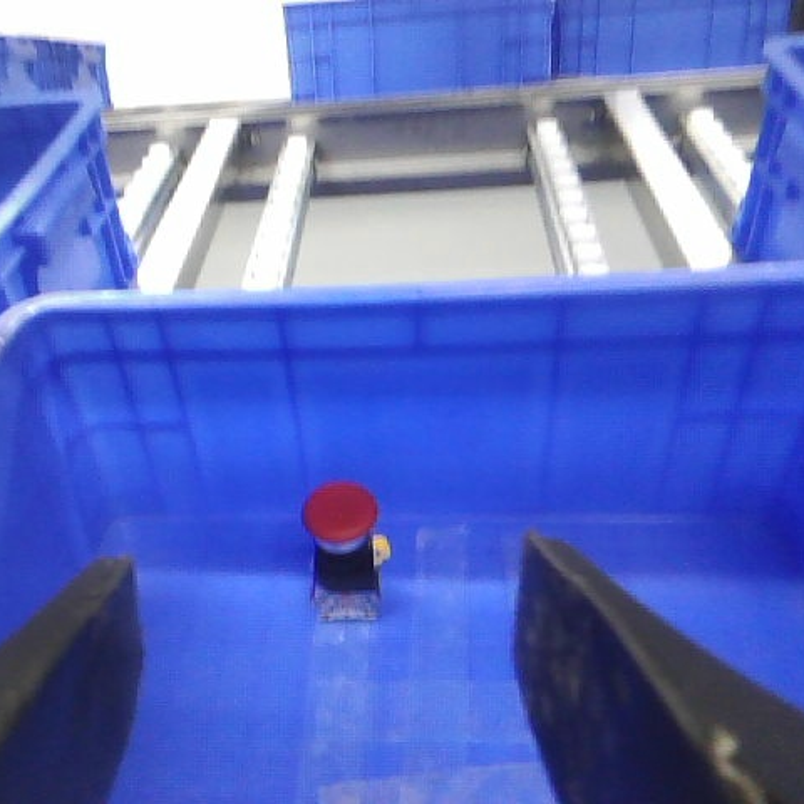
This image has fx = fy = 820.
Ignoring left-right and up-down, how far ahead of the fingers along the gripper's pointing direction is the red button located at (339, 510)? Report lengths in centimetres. 26.9 centimetres in the pointing direction.
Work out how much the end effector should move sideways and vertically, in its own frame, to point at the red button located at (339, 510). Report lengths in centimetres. You'd move 1.0 centimetres to the right and 13.5 centimetres down.
